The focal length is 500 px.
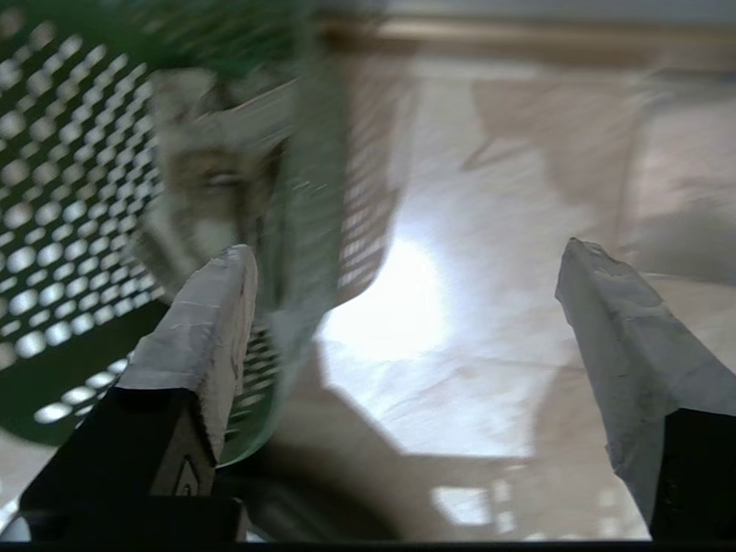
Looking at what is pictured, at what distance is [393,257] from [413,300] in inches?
2.59

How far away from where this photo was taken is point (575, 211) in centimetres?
64.2

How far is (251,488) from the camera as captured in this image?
65.9 centimetres

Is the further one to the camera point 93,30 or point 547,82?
point 547,82

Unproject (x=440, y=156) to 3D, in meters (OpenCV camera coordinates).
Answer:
(0.094, -0.155, 0.644)

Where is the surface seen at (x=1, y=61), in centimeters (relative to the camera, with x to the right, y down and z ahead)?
(-29.0, -17.0, 39.0)

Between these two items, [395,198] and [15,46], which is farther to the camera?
[395,198]

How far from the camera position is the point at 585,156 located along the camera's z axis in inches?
24.74

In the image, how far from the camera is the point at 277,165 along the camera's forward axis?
0.58m

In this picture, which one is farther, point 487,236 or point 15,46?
point 487,236

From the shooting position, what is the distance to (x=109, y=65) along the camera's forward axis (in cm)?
48.5

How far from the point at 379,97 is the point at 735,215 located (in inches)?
18.98

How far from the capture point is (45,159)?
1.467 feet

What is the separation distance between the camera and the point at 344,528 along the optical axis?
2.232 ft

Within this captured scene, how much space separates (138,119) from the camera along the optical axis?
54.2cm

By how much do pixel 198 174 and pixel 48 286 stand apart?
0.665 ft

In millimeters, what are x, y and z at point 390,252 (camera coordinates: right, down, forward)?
(30, -32, 673)

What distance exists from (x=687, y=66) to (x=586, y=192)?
0.19 meters

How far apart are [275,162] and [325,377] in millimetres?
311

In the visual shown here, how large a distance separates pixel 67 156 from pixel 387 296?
40.5 cm

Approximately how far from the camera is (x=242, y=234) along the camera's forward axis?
599 millimetres
